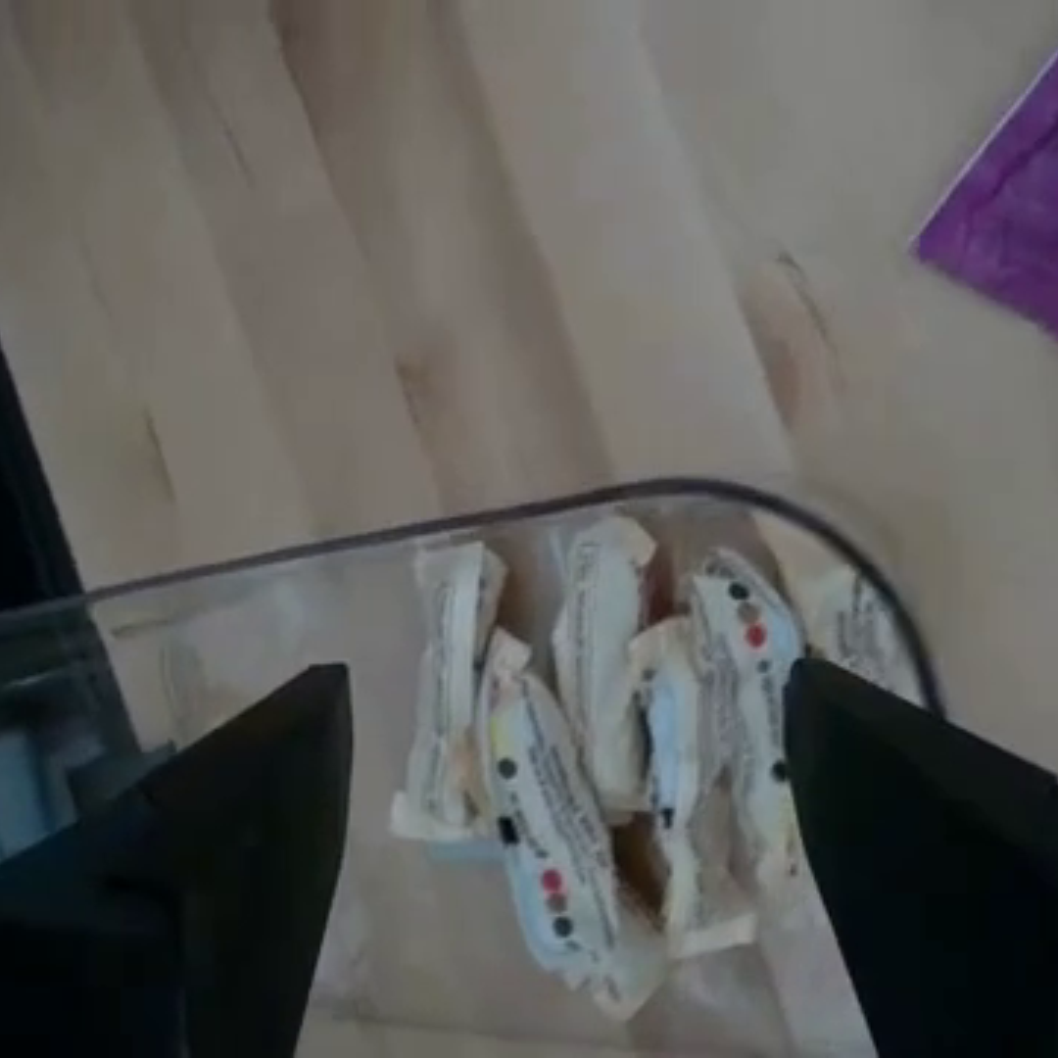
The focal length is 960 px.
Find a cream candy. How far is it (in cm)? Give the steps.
Position in the image: (609, 556)
Edges: (596, 791), (606, 518)
Apparent span = √((606 − 596)² + (791 − 518)²) = 273 px
True span ≈ 6.6 cm
Distance = focal length × true span ÷ apparent span = 960 × 6.6 ÷ 273 = 23.2 cm
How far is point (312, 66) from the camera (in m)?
0.264
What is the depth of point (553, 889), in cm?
22.3
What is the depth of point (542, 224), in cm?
24.1
